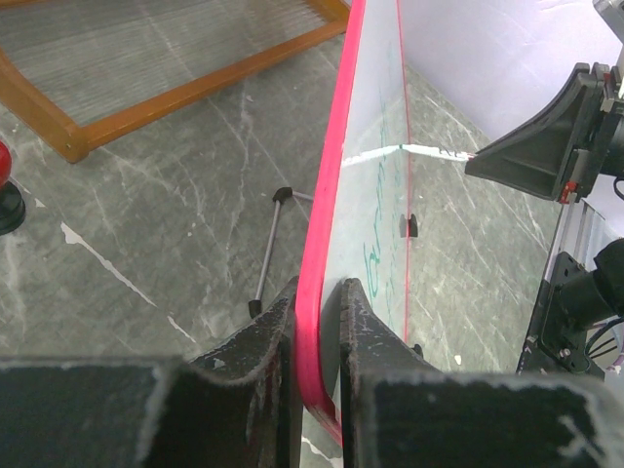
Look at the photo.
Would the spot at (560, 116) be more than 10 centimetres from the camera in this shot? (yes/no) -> Yes.
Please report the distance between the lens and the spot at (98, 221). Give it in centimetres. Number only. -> 36.3
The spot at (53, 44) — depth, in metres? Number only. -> 0.433
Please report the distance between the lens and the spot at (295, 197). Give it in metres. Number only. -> 0.464
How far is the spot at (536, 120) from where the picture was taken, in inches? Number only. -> 13.2
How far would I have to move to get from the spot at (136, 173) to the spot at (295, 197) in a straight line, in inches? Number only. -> 6.2
